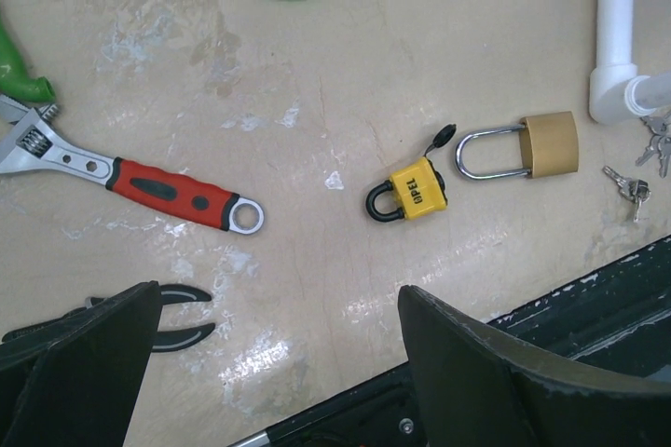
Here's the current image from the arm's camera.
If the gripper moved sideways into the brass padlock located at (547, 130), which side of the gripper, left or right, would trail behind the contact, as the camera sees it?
left
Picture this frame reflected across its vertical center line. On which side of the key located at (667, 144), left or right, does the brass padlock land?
right
